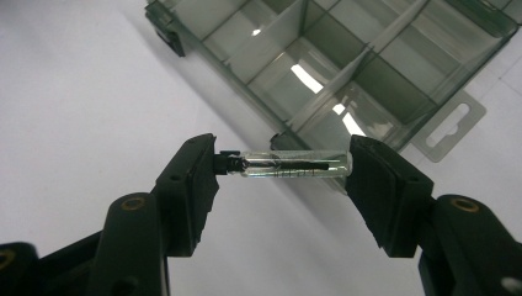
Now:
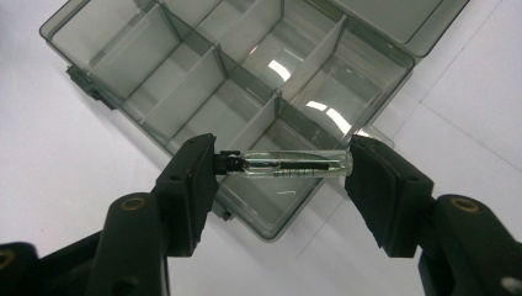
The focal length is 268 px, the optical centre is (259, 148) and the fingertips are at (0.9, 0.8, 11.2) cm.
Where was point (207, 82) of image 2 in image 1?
[282, 36]
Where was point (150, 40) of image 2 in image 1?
out of view
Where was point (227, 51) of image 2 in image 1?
[310, 5]
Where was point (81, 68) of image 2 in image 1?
[164, 3]
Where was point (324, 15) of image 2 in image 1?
out of view
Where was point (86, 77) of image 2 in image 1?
[168, 14]
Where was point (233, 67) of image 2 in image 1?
[311, 24]
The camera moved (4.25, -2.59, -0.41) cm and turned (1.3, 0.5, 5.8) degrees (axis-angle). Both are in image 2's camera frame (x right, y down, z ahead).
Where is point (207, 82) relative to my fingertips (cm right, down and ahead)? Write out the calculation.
Match in image 1: (282, 36)
Lens distortion: small
Without the rotation = (282, 36) rotated by (-1.3, -0.5, -5.8) degrees = (268, 42)
Shift in x = 268 - 207 = 61 px
Pixels from centre = 268 - 259 = 9 px
Depth = (focal length * move right - pixels from centre * move ahead) / shift = (268 * 4.25 - 9 * (-0.41)) / 61 = (1139 - (-3.69)) / 61 = 1142.69 / 61 = 18.7 cm
Right of the camera = (x - centre x) * depth / focal length = (207 - 259) * 18.7 / 268 = -3.6 cm
Down from the camera = (y - centre y) * depth / focal length = (82 - 148) * 18.7 / 268 = -4.6 cm
From the fingertips = (right, down, depth) - fingertips = (-3.6, -4.6, 18.7) - (0.9, 0.8, 11.2) = (-4.5, -5.4, 7.5) cm
Between the fingers? no
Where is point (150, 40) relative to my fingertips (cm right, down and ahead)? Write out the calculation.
Match in image 1: out of view, so can't triangulate
Depth ≈ 17.8 cm
Right of the camera = (x - centre x) * depth / focal length = (150 - 259) * 17.8 / 268 = -7.2 cm
Down from the camera = (y - centre y) * depth / focal length = (40 - 148) * 17.8 / 268 = -7.2 cm
From the fingertips = (right, down, depth) - fingertips = (-7.2, -7.2, 17.8) - (0.9, 0.8, 11.2) = (-8.1, -8.0, 6.6) cm
Between the fingers? no
